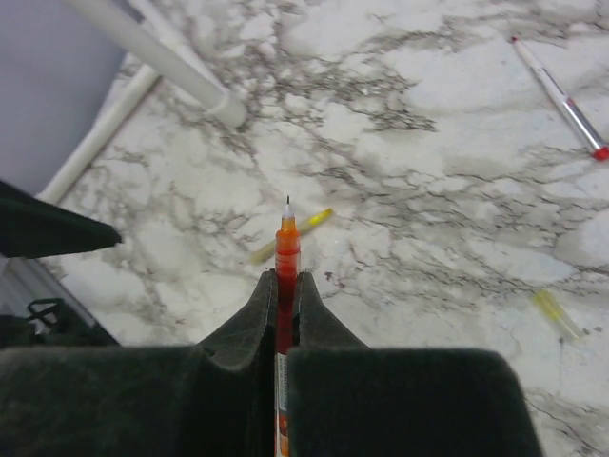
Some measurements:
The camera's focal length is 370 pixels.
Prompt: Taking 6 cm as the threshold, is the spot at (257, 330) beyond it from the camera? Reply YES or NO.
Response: YES

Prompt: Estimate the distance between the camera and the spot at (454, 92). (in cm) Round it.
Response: 35 cm

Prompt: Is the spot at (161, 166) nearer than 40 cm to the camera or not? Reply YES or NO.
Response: NO

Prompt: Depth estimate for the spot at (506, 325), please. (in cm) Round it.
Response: 29 cm

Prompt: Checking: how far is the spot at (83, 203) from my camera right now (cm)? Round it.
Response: 59 cm

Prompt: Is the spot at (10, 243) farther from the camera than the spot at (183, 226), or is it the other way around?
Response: the spot at (183, 226)

